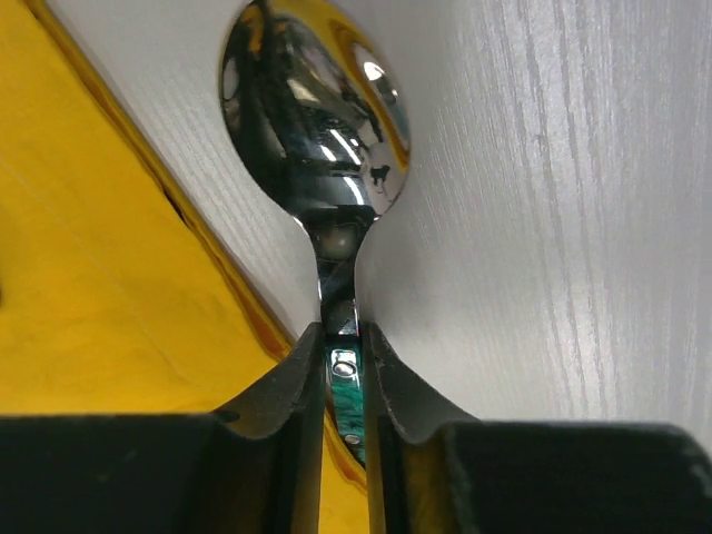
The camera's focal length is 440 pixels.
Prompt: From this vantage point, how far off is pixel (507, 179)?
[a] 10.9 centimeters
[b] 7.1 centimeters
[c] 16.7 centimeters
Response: a

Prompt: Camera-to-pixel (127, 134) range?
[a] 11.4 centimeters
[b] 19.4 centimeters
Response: a

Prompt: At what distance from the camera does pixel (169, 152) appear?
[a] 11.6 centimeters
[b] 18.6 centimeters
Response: a

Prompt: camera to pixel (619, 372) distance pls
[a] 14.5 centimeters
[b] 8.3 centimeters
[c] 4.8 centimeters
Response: a

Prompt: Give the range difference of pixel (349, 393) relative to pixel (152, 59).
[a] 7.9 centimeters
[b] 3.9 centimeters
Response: b

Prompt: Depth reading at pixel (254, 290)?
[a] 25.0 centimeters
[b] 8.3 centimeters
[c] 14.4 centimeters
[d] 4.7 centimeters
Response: c

